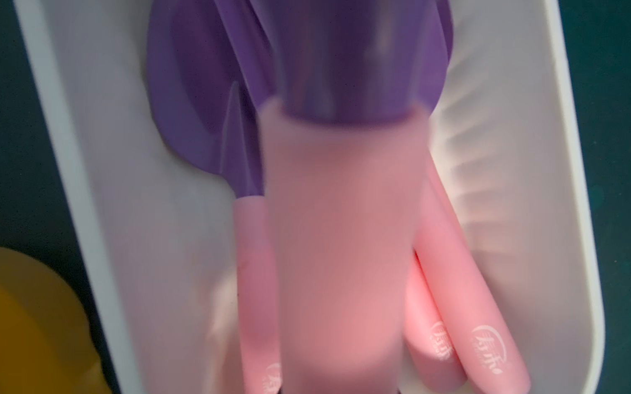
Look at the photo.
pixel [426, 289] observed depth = 4.9 in
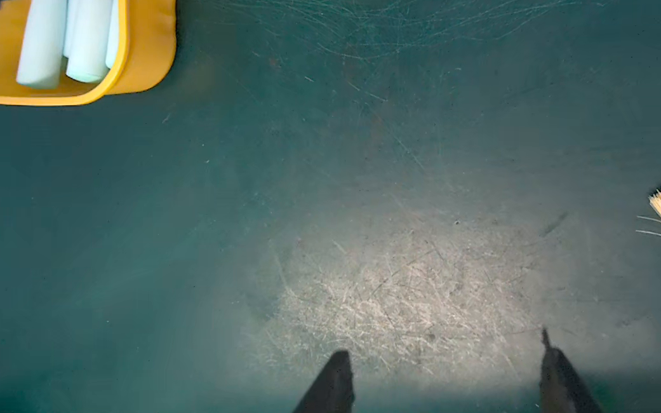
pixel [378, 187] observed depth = 13.8 in
